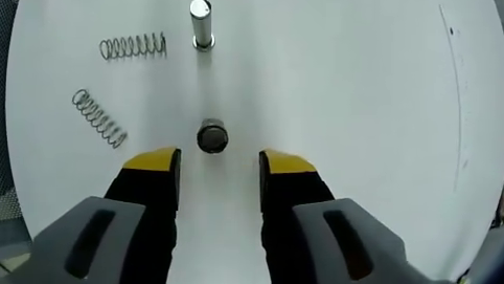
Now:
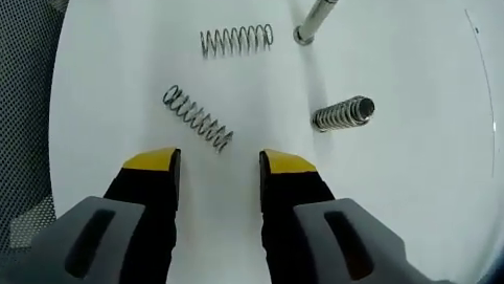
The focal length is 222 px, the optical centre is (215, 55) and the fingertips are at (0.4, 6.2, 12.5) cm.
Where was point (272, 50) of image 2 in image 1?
[168, 57]
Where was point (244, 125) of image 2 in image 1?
[141, 126]
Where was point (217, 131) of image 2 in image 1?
[113, 131]
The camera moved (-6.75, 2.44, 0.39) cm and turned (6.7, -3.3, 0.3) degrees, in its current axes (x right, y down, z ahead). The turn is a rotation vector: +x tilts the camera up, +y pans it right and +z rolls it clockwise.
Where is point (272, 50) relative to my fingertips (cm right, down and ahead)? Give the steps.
Same point in image 1: (168, 57)
Lens distortion: small
Corrected for the turn = (168, 57) rotated by (-6.7, 3.3, -0.3) degrees = (181, 83)
Shift in x = 181 − 272 = -91 px
Pixels from centre = 181 − 215 = -34 px
Depth = (focal length × move right − pixels from centre × move ahead) / shift = (222 × (-6.75) − (-34) × 0.39) / (-91) = (-1498.5 − (-13.26)) / (-91) = -1485.24 / (-91) = 16.3 cm
Right of the camera = (x − centre x) × depth / focal length = (272 − 215) × 16.3 / 222 = 4.2 cm
Down from the camera = (y − centre y) × depth / focal length = (50 − 55) × 16.3 / 222 = -0.4 cm
Offset = (right, down, depth) − fingertips = (4.2, -0.4, 16.3) − (0.4, 6.2, 12.5) = (3.8, -6.6, 3.8) cm
Would closing now pinch that exact spot? no
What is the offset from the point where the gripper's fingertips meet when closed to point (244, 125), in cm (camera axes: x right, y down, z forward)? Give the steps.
Same point in image 1: (141, 126)
Lens distortion: too large to triangulate
Estimated depth ≈ 14.3 cm
Right of the camera = (x − centre x) × depth / focal length = (244 − 215) × 14.3 / 222 = 1.9 cm
Down from the camera = (y − centre y) × depth / focal length = (125 − 55) × 14.3 / 222 = 4.5 cm
Offset = (right, down, depth) − fingertips = (1.9, 4.5, 14.3) − (0.4, 6.2, 12.5) = (1.5, -1.7, 1.8) cm
Would closing now pinch that exact spot? no
